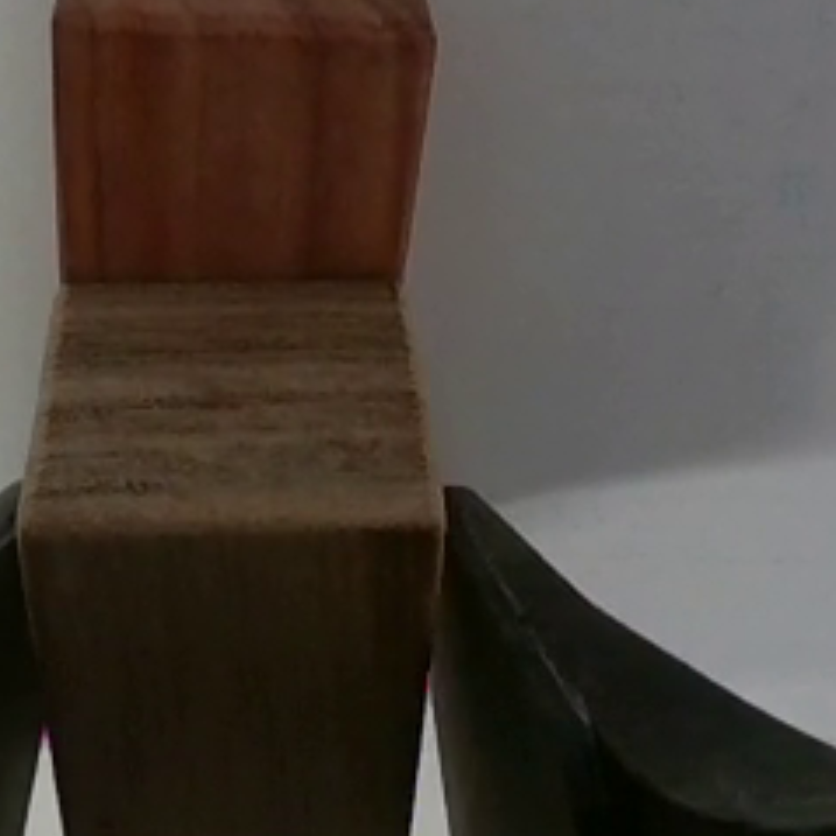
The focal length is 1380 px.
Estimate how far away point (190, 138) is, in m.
0.109
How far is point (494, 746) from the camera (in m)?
0.101
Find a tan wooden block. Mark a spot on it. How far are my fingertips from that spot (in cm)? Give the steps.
Where the fingertips would meet: at (241, 520), depth ≈ 14.9 cm
Tan wooden block: at (229, 498), depth ≈ 9.9 cm
Ahead = object depth - fingertip depth = 9.9 - 14.9 = -5.0 cm
Right of the fingertips ≈ 0.1 cm
Down from the fingertips ≈ -0.8 cm
Total distance = sqrt(ahead^2 + right^2 + down^2) = sqrt((-5.0)^2 + 0.1^2 + (-0.8)^2) = 5.1 cm
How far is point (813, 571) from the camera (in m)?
0.164
